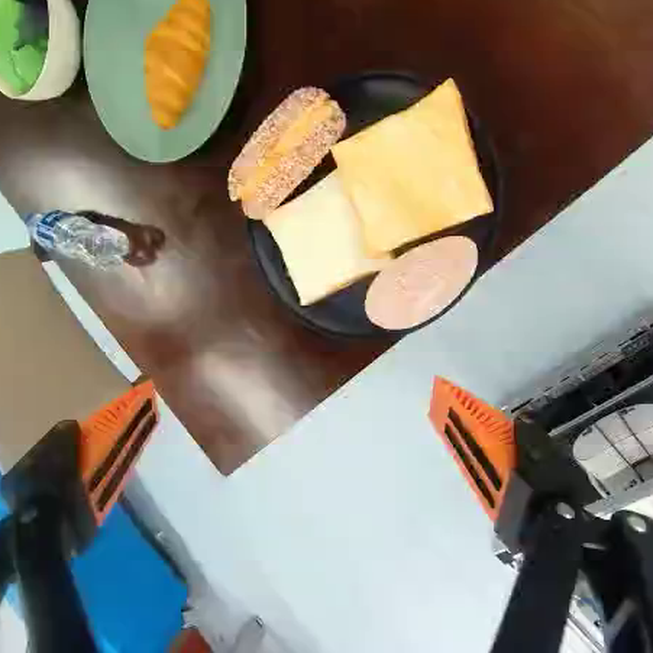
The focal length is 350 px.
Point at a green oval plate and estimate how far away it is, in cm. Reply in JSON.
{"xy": [113, 48], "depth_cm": 43.9}
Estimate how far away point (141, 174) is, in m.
0.477
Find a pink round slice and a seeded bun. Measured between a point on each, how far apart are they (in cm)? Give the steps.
Pink round slice: at (423, 284), depth ≈ 29.5 cm
Seeded bun: at (287, 151), depth ≈ 31.6 cm
Gap in the image plane ≈ 16.9 cm
Depth gap = 31.6 - 29.5 = 2.1 cm
Total distance = √(gap in the image plane² + depth gap²) = √(16.9² + 2.1²) = 17.0 cm
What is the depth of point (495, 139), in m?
0.304
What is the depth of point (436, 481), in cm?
119.6
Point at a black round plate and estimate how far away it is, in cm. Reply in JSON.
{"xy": [277, 268], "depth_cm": 40.6}
